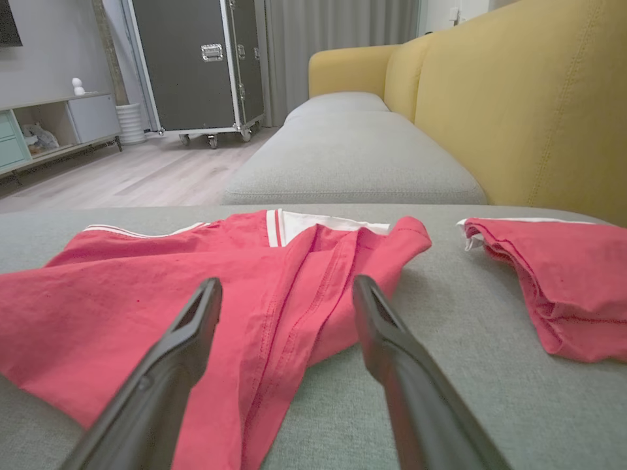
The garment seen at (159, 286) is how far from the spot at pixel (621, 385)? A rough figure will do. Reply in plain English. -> approx 12 in
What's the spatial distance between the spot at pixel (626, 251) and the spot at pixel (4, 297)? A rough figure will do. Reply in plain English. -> I'd say 17 in.
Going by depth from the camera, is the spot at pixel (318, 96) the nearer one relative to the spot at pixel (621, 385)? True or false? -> False.
